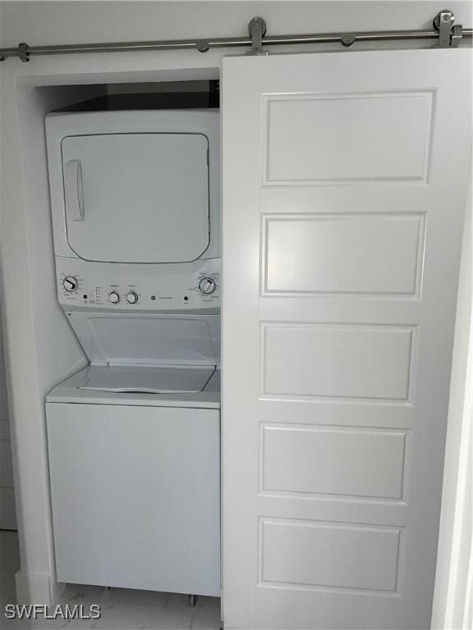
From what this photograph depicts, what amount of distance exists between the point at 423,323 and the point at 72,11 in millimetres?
1481

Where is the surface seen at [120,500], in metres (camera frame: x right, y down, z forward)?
(-0.45, 0.72, 2.06)

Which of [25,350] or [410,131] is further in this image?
[25,350]

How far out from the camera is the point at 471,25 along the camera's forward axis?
1.55 metres

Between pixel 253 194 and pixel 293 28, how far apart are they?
501 millimetres

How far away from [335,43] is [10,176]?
3.81 ft

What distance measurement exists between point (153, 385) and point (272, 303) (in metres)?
0.63

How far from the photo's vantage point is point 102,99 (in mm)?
2334

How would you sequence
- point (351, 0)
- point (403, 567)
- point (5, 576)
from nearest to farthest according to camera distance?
point (351, 0) < point (403, 567) < point (5, 576)

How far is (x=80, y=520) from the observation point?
2100mm

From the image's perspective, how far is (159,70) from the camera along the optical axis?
172cm

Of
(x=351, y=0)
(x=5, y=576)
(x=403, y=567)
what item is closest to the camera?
(x=351, y=0)

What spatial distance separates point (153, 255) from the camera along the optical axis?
6.67 feet

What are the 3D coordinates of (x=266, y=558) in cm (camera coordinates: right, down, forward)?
(11, 88, 194)

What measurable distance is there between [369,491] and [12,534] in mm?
1867

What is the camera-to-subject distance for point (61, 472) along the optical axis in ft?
6.79

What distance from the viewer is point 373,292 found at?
5.60 feet

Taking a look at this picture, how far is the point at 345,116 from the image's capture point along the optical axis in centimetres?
162

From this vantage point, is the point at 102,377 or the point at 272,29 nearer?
the point at 272,29

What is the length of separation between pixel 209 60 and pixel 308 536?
1.63 metres

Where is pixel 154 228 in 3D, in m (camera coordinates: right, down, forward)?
(-0.31, -0.32, 2.01)

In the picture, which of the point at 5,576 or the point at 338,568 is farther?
the point at 5,576

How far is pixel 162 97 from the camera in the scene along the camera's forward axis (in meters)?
2.29
